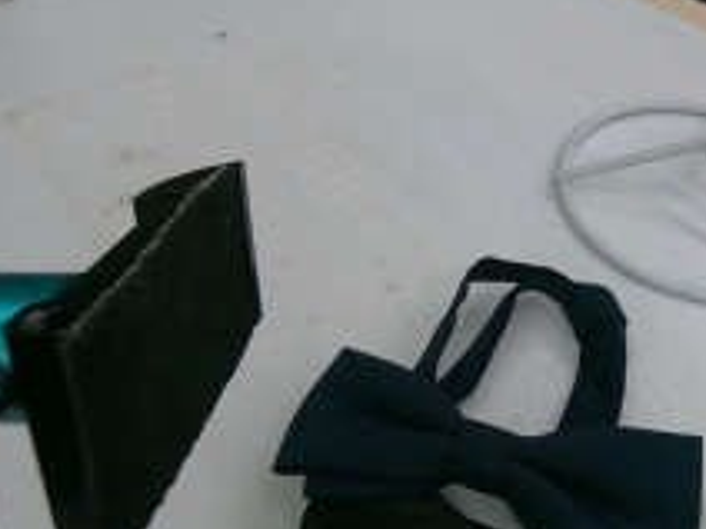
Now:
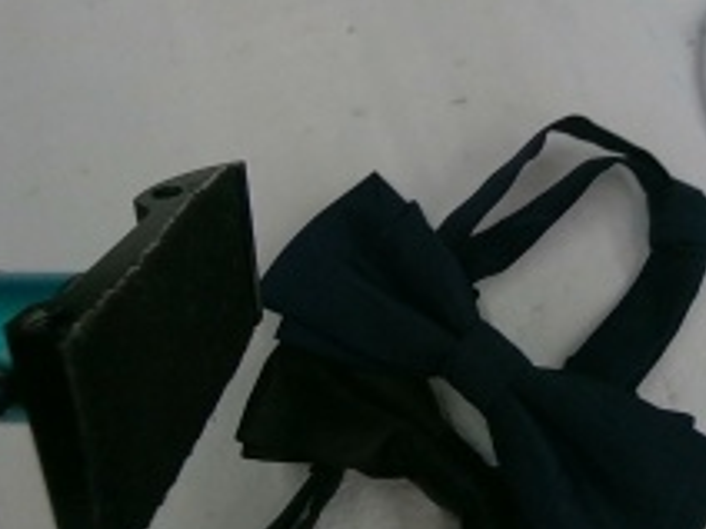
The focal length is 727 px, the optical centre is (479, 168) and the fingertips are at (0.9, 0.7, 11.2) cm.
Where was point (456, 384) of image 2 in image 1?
[466, 481]
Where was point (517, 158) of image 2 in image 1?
[450, 311]
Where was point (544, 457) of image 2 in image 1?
[561, 500]
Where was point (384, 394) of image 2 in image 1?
[408, 513]
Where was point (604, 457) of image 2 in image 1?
[607, 481]
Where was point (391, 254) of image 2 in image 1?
[380, 399]
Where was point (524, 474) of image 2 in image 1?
[550, 521]
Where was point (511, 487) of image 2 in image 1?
out of view
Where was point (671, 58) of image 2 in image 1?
[539, 210]
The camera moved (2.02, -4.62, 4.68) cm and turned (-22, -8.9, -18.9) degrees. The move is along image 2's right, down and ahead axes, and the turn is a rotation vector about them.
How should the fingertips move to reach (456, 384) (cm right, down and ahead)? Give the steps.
Same point in image 1: (466, 481)
Lens distortion: small
Corrected for the turn = (466, 481) rotated by (22, 8.9, 18.9) degrees = (526, 188)
Parallax in y = 188 - 384 = -196 px
Pixels from centre = 188 - 168 = 20 px
Depth = (focal length * move down - pixels from centre * move ahead) / parallax = (727 * (-4.62) - 20 * 4.68) / (-196) = (-3358.74 - 93.6) / (-196) = -3452.34 / (-196) = 17.6 cm
Right of the camera = (x - centre x) * depth / focal length = (456 - 479) * 17.6 / 727 = -0.6 cm
Down from the camera = (y - centre y) * depth / focal length = (384 - 168) * 17.6 / 727 = 5.2 cm
From the fingertips = (right, down, depth) - fingertips = (-0.6, 5.2, 17.6) - (0.9, 0.7, 11.2) = (-1.5, 4.5, 6.4) cm
Between the fingers? no
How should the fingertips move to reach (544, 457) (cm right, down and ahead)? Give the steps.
Same point in image 1: (561, 500)
Lens distortion: small
Corrected for the turn = (561, 500) rotated by (22, 8.9, 18.9) degrees = (603, 233)
Parallax in y = 233 - 457 = -224 px
Pixels from centre = 233 - 168 = 65 px
Depth = (focal length * move down - pixels from centre * move ahead) / parallax = (727 * (-4.62) - 65 * 4.68) / (-224) = (-3358.74 - 304.2) / (-224) = -3662.94 / (-224) = 16.4 cm
Right of the camera = (x - centre x) * depth / focal length = (544 - 479) * 16.4 / 727 = 1.5 cm
Down from the camera = (y - centre y) * depth / focal length = (457 - 168) * 16.4 / 727 = 6.5 cm
From the fingertips = (right, down, depth) - fingertips = (1.5, 6.5, 16.4) - (0.9, 0.7, 11.2) = (0.6, 5.8, 5.2) cm
Between the fingers? no
